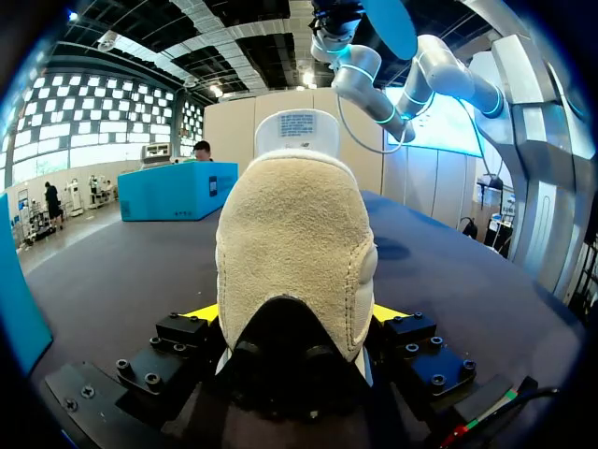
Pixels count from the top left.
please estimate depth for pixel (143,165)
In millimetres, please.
Approximately 2662 mm
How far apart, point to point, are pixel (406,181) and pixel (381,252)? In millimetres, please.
Approximately 2225 mm
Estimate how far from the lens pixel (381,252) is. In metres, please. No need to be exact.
Approximately 0.28 m
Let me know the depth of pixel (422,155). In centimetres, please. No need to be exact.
Approximately 196 cm
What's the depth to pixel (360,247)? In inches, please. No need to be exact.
Approximately 3 in
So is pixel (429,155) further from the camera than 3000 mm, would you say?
No
